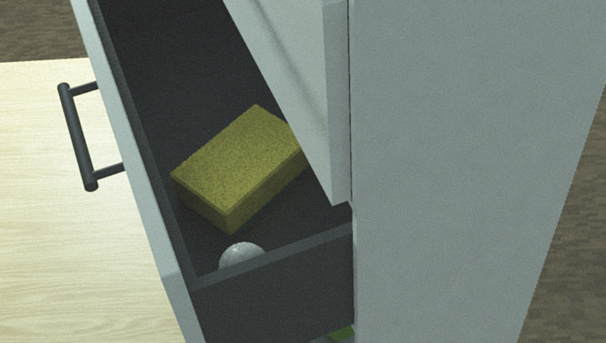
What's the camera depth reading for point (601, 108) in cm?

It's about 232.2 cm away.

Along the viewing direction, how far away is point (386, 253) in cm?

It's roughly 49.8 cm from the lens.

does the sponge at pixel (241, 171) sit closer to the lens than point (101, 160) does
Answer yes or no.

Yes.

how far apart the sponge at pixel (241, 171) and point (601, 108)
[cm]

The distance is about 195.2 cm.

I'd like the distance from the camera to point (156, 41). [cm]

79.1 cm.

